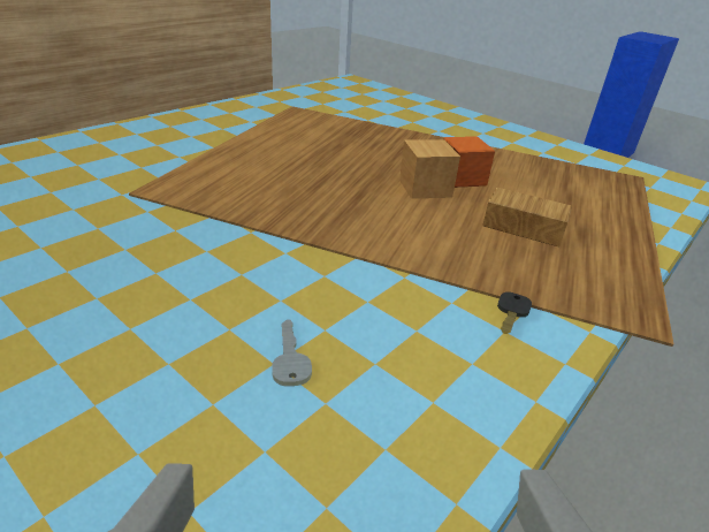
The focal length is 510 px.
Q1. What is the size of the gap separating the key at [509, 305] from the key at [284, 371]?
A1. 4.5 in

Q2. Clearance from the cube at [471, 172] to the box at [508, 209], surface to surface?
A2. 1.8 in

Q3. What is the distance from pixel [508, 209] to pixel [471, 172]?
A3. 3.1 in

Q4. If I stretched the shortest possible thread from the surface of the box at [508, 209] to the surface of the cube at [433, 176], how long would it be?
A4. 1.4 in

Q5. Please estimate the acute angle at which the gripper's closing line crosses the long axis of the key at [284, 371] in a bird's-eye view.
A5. 80°

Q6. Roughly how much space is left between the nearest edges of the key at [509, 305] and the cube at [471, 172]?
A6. 6.2 in

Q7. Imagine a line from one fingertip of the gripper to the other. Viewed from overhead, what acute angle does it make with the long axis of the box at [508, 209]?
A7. 24°

